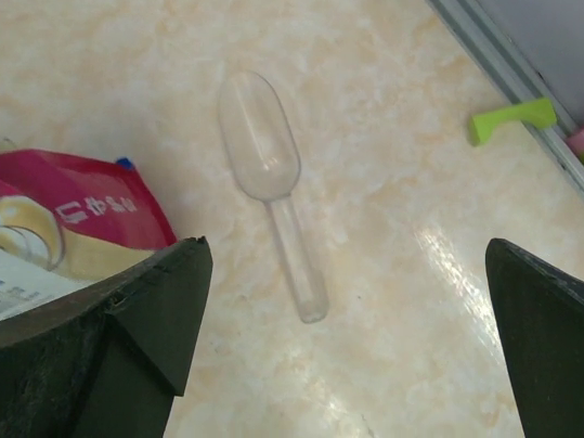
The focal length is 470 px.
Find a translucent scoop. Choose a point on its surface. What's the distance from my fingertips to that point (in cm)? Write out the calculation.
Where the fingertips would meet: pixel (344, 245), depth ≈ 14.9 cm
Translucent scoop: pixel (259, 142), depth ≈ 45.9 cm
Ahead = object depth - fingertip depth = 45.9 - 14.9 = 31.0 cm
Right of the fingertips ≈ -9.1 cm
Down from the fingertips ≈ -5.8 cm
Total distance = √(ahead² + right² + down²) = √(31.0² + (-9.1)² + (-5.8)²) = 32.8 cm
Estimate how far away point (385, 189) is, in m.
0.449
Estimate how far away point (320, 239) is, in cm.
44.1
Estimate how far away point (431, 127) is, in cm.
46.0
